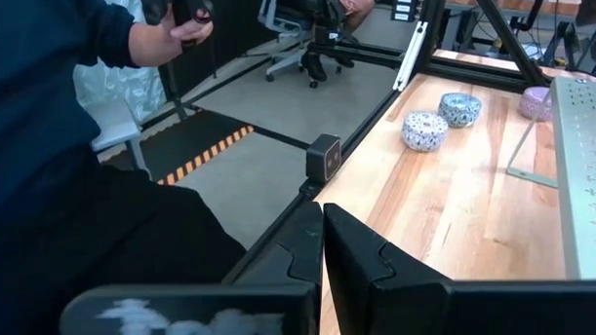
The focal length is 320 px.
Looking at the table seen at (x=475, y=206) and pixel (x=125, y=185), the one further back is pixel (x=125, y=185).
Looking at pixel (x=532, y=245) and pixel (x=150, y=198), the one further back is pixel (x=150, y=198).
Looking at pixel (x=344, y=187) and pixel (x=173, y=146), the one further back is pixel (x=173, y=146).
